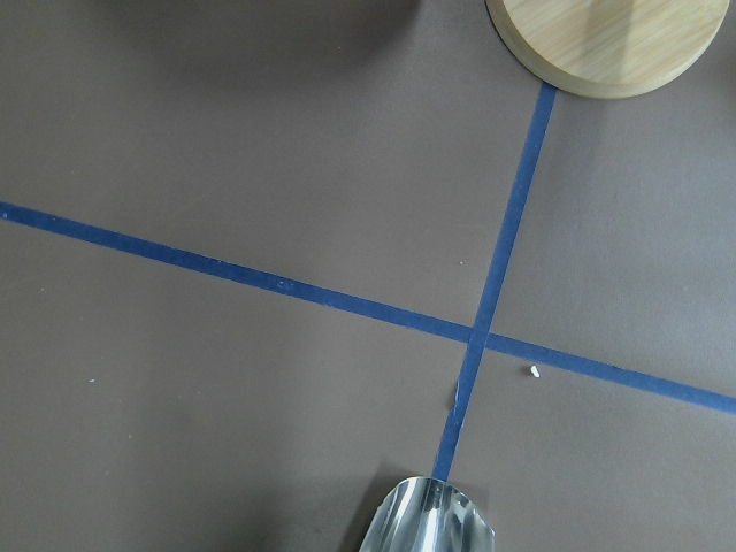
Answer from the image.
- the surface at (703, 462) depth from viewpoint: 32.8 cm
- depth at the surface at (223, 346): 31.4 cm
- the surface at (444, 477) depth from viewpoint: 32.2 cm
